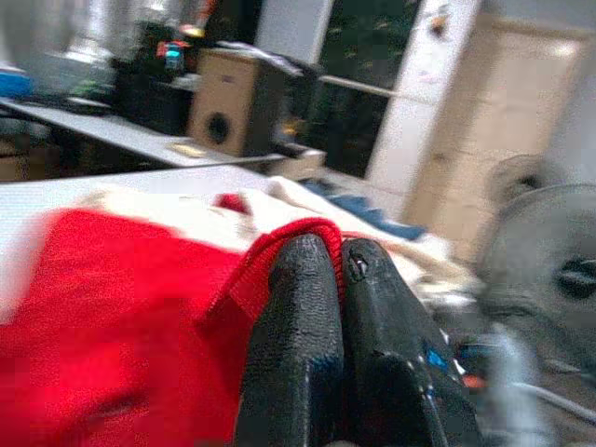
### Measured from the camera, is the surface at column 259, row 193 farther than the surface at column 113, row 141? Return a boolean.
false

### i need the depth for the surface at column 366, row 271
roughly 73 millimetres

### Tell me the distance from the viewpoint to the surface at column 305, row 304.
roughly 64 millimetres

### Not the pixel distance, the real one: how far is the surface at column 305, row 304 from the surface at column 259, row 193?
roughly 565 millimetres

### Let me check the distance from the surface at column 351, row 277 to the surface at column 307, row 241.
roughly 14 millimetres

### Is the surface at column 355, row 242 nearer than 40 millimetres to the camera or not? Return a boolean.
false

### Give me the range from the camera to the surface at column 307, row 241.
roughly 83 millimetres

